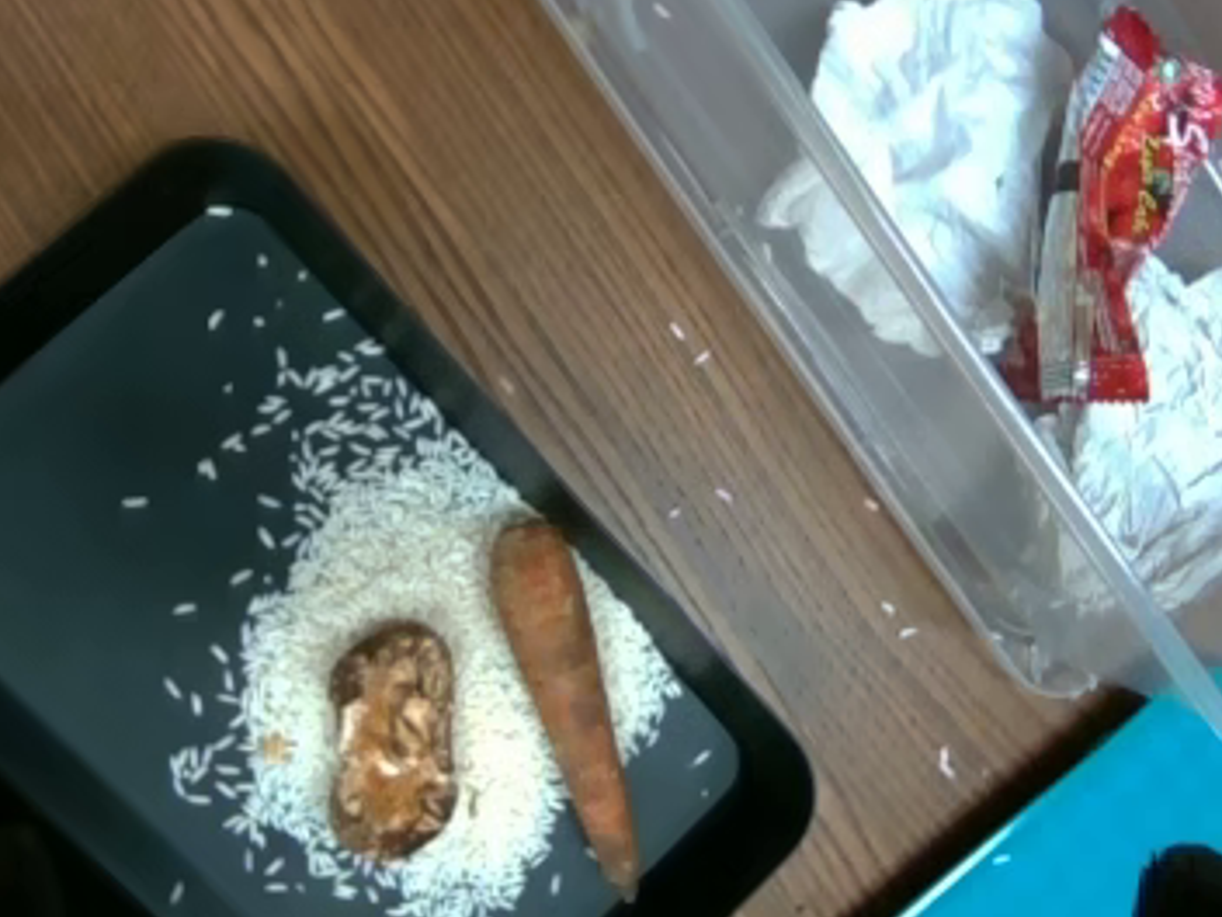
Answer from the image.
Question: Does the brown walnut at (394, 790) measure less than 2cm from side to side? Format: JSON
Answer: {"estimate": false}

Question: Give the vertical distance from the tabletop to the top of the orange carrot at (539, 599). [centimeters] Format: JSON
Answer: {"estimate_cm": 3.3}

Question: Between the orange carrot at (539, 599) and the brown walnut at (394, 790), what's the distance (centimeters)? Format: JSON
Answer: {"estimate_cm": 7.1}

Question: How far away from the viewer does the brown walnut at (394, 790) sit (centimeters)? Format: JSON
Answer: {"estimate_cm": 33.0}

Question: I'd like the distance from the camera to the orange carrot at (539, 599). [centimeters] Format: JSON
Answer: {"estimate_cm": 32.9}

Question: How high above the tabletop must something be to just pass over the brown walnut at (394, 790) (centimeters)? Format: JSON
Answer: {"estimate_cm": 2.5}

